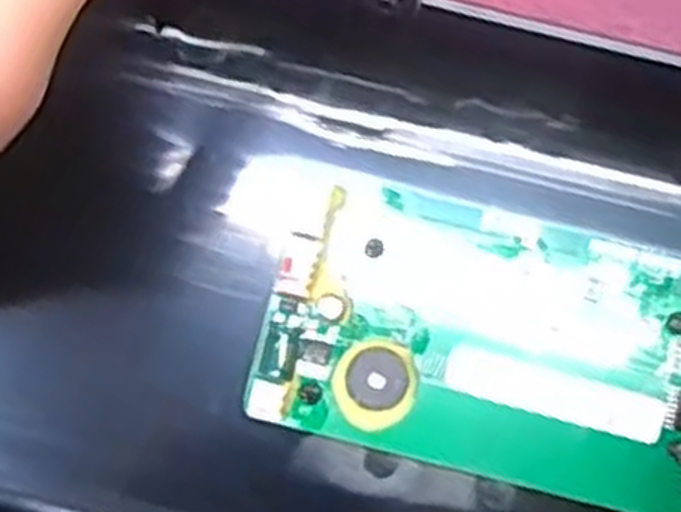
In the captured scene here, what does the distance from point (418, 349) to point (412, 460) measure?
0.026m

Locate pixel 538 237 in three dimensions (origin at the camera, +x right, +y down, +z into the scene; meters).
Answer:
(0.046, -0.004, 0.258)

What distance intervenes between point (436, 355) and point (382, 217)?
3.4cm

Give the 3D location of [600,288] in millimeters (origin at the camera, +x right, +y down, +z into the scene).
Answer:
(60, 7, 256)

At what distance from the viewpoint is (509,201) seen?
259mm

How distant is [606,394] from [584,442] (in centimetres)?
1.2

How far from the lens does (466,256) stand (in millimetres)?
257

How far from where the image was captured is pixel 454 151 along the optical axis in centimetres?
26.1

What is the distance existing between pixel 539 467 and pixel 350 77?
101 mm

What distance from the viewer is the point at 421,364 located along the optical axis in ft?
0.829

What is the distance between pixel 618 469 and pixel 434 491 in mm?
41

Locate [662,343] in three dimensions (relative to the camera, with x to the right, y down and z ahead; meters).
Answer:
(0.073, 0.020, 0.253)

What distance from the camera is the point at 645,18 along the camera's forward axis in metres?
0.271

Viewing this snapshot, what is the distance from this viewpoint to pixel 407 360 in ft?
0.824

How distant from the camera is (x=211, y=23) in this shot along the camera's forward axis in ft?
0.843

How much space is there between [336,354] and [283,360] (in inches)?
0.54

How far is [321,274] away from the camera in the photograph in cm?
25.1

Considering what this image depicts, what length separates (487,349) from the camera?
0.254 metres
